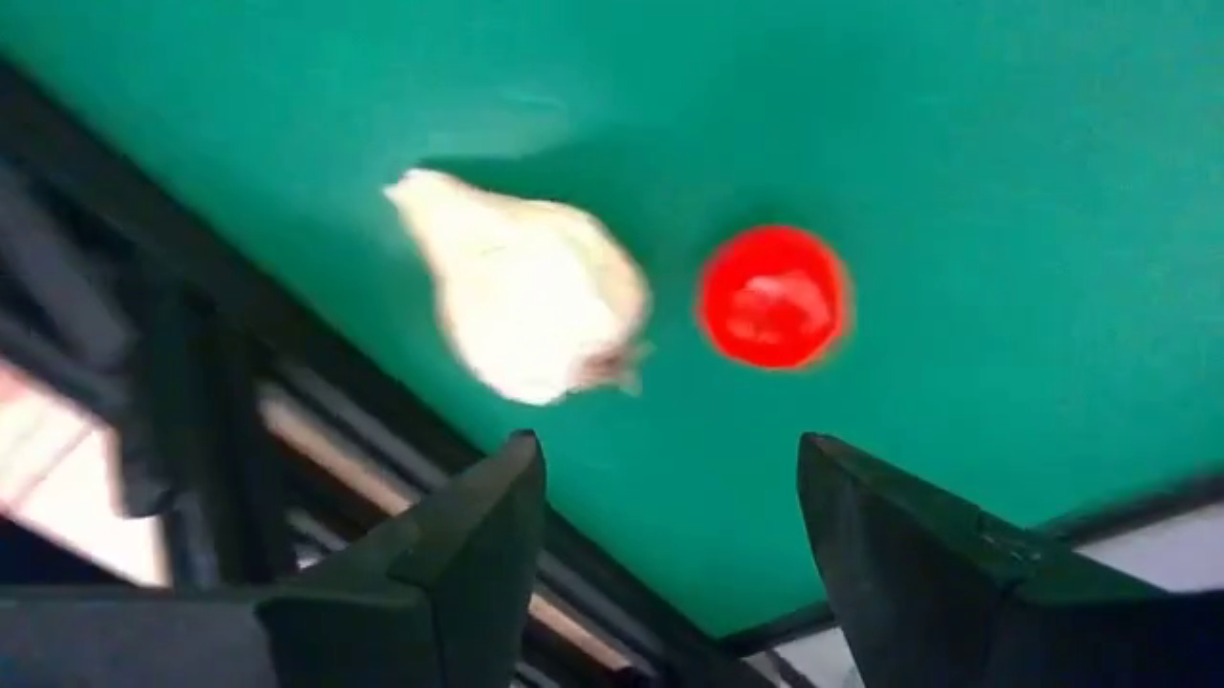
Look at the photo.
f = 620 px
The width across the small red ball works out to 32 mm.
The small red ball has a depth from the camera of 132 mm.
